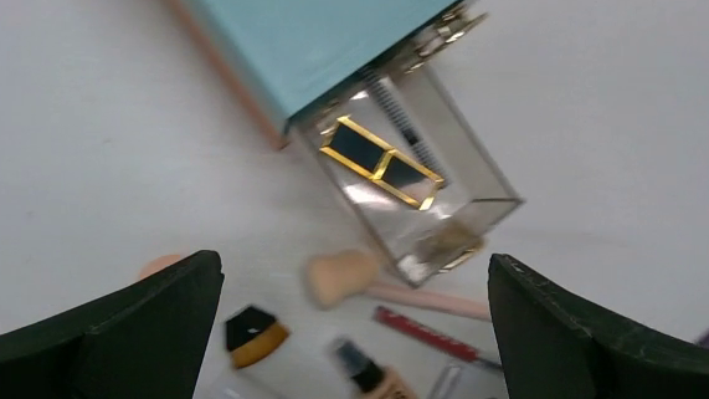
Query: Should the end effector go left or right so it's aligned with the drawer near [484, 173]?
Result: right
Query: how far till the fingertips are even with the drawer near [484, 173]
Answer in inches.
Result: about 4.7 inches
